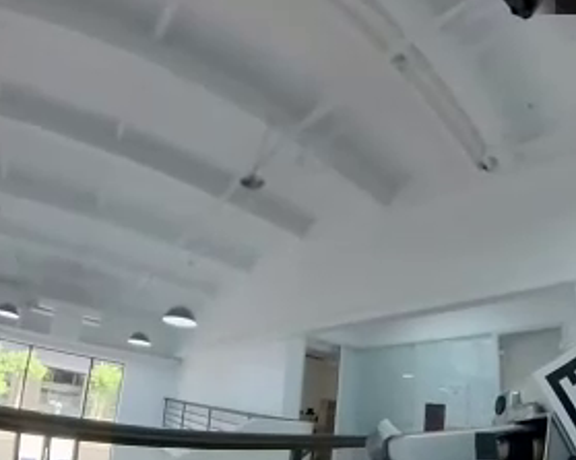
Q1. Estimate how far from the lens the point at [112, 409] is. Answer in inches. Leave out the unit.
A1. 220.3

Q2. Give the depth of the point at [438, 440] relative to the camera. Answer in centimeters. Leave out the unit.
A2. 15.9

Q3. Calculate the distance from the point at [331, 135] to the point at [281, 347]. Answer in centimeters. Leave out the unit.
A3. 312.6

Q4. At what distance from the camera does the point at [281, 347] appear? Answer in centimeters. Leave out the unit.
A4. 460.9

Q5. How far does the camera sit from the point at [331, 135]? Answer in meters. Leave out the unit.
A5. 3.287

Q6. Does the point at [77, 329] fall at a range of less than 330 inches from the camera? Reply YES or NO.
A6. YES

